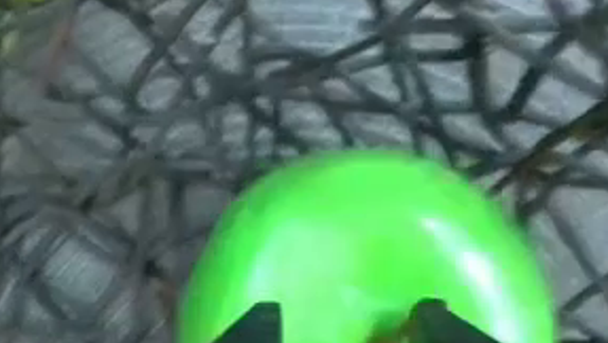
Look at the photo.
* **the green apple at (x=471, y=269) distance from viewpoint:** 12.9 cm
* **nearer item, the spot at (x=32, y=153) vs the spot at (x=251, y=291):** The spot at (x=251, y=291)
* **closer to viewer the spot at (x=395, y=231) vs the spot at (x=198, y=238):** The spot at (x=395, y=231)
